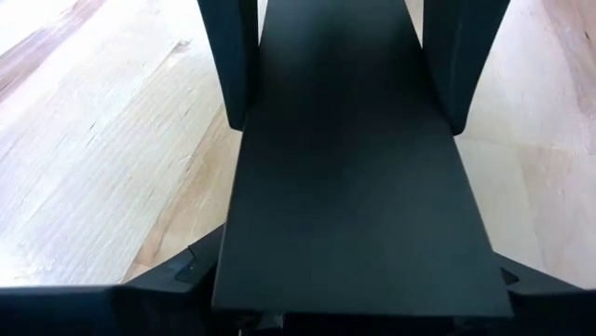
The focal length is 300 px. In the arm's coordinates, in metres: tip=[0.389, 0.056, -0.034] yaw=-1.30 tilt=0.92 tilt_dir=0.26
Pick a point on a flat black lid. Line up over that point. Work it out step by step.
Flat black lid: pixel (353, 187)
Going straight down, the gripper lands at: (328, 223)
Offset right in the picture ≈ 0.002 m
Offset up in the picture ≈ -0.010 m (measured in the arm's xy plane; from this camera angle, the point appears above the landing spot)
Picture right, in the arm's axes = (cos(yaw), sin(yaw)) = (cos(-1.30), sin(-1.30)) = (0.267, -0.964)
Picture up, in the arm's axes = (-sin(yaw), cos(yaw)) = (0.964, 0.267)
Move = offset right × picture right + offset up × picture up = 0.002 × (0.267, -0.964) + (-0.010) × (0.964, 0.267) = (-0.009, -0.005) m
Goal = tip + move = (0.389, 0.056) + (-0.009, -0.005) = (0.380, 0.051) m
Length of the move = √((-0.009)² + (-0.005)²) = 0.010 m
Lined up already (within 0.02 m)? 0.010 < 0.02, so yes
